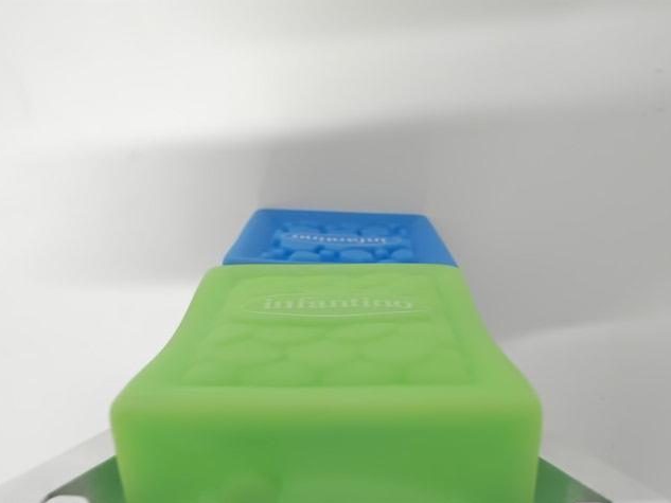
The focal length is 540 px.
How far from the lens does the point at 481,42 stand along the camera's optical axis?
0.153 meters

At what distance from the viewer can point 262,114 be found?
0.160 metres

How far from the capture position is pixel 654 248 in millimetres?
170

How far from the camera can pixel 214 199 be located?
168 mm

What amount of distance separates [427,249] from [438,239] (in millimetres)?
11

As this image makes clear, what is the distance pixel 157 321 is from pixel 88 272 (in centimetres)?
2.7

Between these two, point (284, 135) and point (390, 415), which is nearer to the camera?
point (390, 415)

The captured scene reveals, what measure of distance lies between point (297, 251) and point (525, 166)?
0.255 ft

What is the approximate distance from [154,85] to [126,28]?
1.7 centimetres

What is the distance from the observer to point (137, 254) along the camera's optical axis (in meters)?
0.174

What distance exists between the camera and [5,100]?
0.527 feet

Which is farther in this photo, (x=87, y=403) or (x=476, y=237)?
(x=87, y=403)

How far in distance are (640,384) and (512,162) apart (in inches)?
3.59

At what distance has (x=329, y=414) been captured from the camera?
75 mm

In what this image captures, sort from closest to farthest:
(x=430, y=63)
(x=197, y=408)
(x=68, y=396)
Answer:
(x=197, y=408) → (x=430, y=63) → (x=68, y=396)

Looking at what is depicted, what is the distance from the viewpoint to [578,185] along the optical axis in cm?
16.4

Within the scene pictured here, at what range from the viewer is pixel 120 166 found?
0.166 m

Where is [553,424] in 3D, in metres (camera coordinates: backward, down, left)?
(-0.189, 0.061, -0.077)

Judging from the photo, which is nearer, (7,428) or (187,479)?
(187,479)

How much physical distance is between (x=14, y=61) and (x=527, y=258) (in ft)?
0.542

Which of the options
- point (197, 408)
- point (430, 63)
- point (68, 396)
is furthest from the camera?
point (68, 396)

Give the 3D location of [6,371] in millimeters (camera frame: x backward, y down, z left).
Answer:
(-187, 41, 113)

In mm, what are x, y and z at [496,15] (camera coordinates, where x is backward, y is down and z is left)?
(-151, -66, -45)
